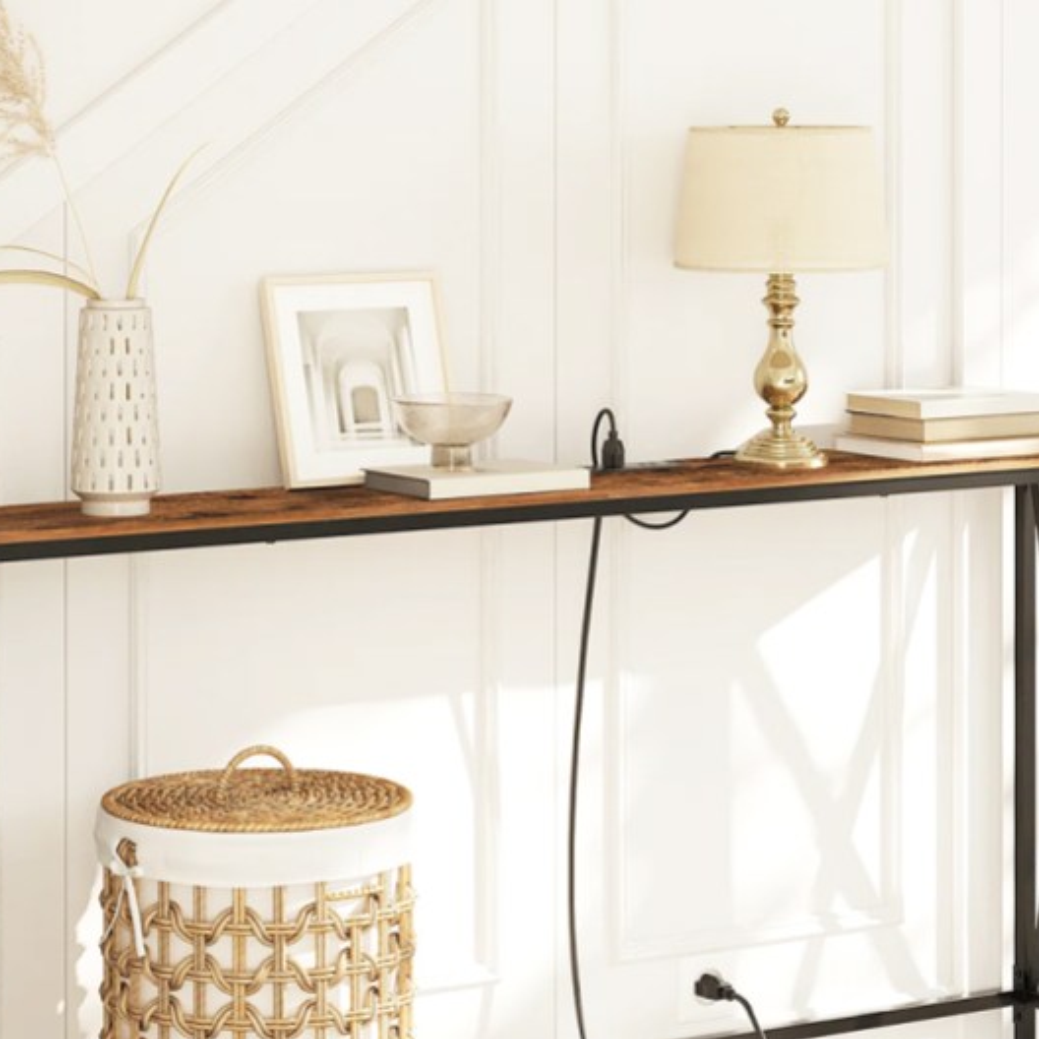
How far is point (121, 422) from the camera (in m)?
5.443
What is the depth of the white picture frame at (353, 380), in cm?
598.1
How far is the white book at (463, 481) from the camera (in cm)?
578.1
